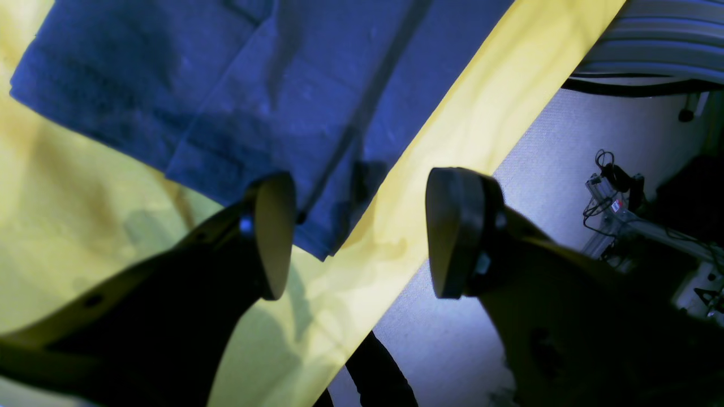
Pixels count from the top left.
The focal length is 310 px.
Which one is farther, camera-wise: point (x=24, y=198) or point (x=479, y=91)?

I'd go with point (x=479, y=91).

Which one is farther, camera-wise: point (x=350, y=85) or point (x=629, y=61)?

I'd go with point (x=629, y=61).

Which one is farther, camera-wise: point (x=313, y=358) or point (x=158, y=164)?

I'd go with point (x=313, y=358).

